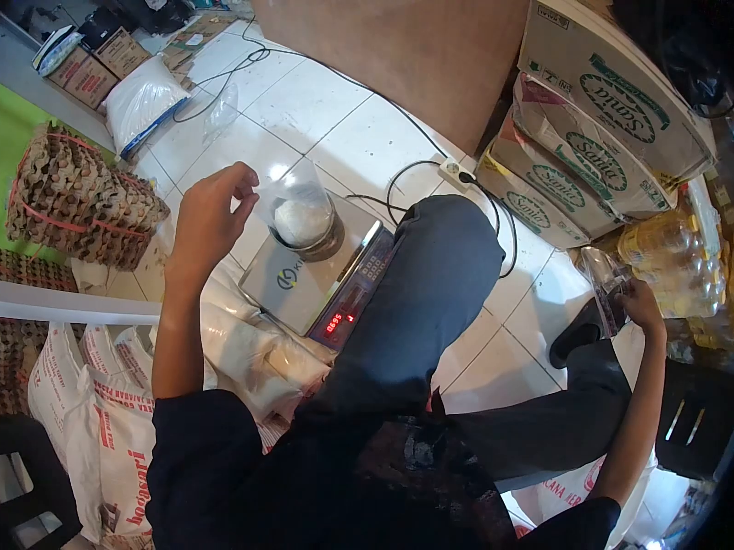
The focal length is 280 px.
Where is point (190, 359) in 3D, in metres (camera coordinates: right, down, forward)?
(-0.207, 0.102, 0.277)

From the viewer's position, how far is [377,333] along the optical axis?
12.02 inches

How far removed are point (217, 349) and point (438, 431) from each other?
48.1 centimetres

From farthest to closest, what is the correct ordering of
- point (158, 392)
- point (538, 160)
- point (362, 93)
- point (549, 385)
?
point (362, 93), point (549, 385), point (538, 160), point (158, 392)

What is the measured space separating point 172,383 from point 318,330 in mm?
415

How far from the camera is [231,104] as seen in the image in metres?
0.91

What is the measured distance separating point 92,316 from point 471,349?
1.00m

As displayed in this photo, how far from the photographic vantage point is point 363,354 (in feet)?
1.05

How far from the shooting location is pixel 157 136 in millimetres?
943

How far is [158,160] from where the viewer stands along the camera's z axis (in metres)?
0.92

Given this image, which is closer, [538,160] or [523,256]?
[538,160]

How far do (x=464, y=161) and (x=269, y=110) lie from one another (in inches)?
28.59

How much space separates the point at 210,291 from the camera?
1.911 ft

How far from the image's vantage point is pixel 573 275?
71.8 centimetres

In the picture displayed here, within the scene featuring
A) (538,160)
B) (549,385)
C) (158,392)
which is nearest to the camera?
(158,392)

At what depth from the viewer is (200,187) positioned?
0.772 ft

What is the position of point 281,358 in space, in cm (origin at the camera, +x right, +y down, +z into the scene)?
(-20.7, 20.6, 64.3)

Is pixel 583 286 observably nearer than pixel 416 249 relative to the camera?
No

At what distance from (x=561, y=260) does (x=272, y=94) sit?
1.20 m

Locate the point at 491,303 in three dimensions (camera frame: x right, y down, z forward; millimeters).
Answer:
(353, 80, 736)

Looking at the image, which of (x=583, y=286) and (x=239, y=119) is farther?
(x=239, y=119)

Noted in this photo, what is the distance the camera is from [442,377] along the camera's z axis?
2.352 ft

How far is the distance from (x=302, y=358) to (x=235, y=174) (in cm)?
50.9
